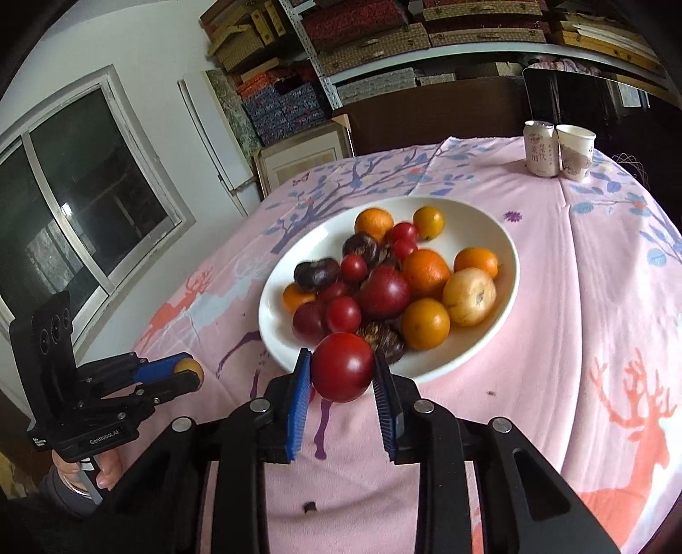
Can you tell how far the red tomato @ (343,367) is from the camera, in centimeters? 10.9 cm.
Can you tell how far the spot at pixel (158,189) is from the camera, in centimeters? 109.1 cm.
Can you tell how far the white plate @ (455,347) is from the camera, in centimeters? 16.7 cm.
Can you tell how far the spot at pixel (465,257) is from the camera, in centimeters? 20.2 cm.
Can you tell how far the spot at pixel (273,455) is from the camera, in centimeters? 6.3 cm.
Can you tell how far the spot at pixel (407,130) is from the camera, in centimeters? 103.2 cm.
